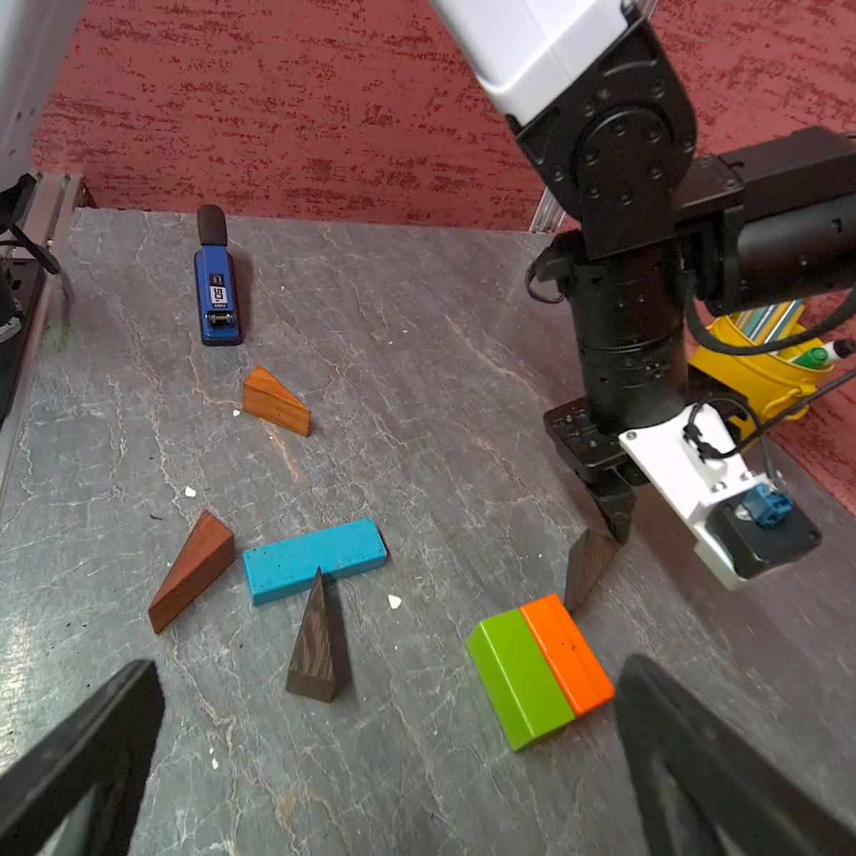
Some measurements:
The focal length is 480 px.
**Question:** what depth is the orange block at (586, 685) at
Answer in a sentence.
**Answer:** The estimated depth of the orange block at (586, 685) from the camera is 27.3 cm.

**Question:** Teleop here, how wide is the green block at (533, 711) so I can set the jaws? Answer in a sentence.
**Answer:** Edge to edge, the green block at (533, 711) spans 3.8 cm.

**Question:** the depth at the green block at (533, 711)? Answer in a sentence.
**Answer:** From where the picture was taken, the green block at (533, 711) is about 25.9 cm away.

